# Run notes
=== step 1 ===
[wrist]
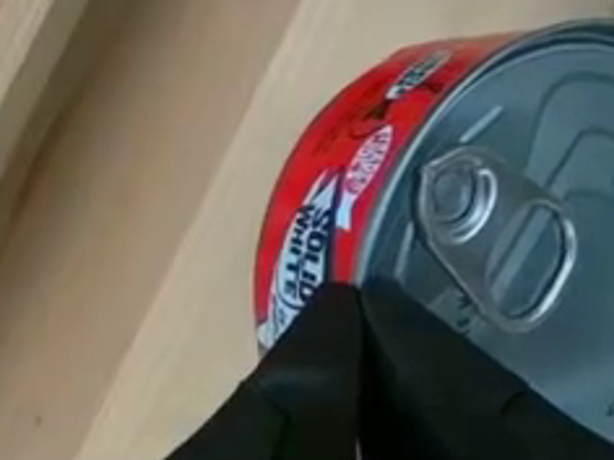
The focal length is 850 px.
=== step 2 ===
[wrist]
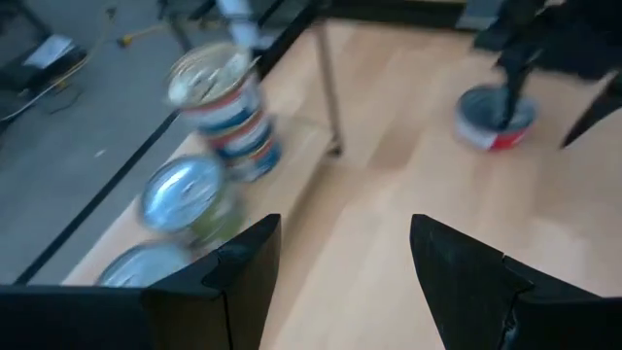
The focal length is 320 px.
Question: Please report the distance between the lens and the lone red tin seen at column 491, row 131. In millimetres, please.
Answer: It's about 367 mm away.

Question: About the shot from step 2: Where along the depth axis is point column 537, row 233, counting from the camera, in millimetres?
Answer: 316 mm, roughly.

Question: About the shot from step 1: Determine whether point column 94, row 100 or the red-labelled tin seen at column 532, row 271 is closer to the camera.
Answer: Looks like the red-labelled tin seen at column 532, row 271.

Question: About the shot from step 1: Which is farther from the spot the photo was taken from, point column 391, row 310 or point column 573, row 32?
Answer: point column 573, row 32

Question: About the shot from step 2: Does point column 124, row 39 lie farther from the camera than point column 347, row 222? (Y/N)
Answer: Y.

